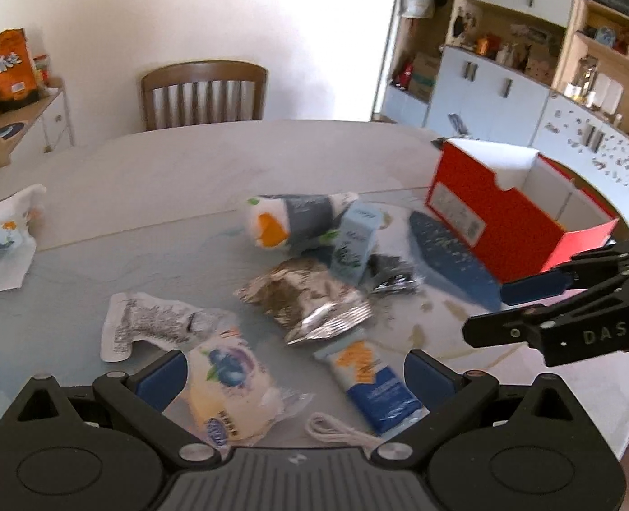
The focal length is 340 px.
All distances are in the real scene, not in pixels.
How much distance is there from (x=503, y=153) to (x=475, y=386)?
53.0 centimetres

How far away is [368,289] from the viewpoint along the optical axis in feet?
1.049

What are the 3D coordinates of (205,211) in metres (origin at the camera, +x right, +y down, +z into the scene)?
(-0.130, -0.053, 0.387)

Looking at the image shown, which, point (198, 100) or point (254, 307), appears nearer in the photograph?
point (254, 307)

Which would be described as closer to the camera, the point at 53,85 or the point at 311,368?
the point at 311,368

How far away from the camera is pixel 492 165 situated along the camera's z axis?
491mm

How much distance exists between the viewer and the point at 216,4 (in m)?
0.897

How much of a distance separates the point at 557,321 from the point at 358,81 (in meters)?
1.465

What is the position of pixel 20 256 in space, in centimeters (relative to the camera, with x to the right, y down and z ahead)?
(-32.9, -0.3, 27.2)

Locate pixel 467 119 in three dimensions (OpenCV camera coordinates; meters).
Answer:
(1.179, -1.048, 2.255)

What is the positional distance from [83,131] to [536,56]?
2.796 metres

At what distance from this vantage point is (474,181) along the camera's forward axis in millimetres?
388

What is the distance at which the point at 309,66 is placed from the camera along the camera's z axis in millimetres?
1214

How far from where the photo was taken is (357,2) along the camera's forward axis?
1.082m

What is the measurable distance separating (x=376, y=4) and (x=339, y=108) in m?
0.520

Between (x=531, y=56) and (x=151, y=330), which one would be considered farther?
(x=531, y=56)

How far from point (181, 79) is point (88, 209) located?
0.853 m

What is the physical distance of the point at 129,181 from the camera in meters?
0.418

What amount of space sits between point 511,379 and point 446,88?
2.684 metres

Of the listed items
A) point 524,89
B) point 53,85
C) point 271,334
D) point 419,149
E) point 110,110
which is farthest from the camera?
point 524,89

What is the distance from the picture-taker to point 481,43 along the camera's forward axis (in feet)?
6.677

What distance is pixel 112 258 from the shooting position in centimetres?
30.6

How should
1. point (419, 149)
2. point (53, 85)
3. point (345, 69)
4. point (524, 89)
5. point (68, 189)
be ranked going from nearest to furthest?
point (68, 189) → point (419, 149) → point (53, 85) → point (345, 69) → point (524, 89)
